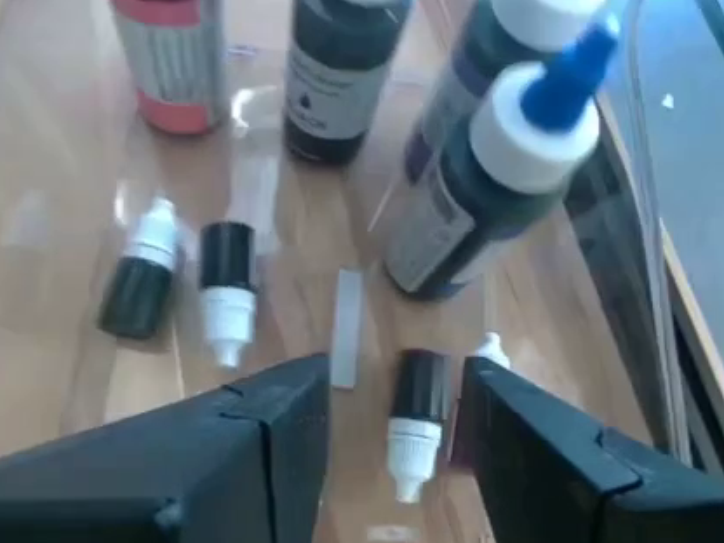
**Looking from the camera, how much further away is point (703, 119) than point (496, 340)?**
47 in

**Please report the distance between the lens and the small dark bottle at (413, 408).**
7 in

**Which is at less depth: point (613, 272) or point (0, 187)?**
point (0, 187)

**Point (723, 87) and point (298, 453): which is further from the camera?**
point (723, 87)

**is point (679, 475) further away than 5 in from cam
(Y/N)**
N

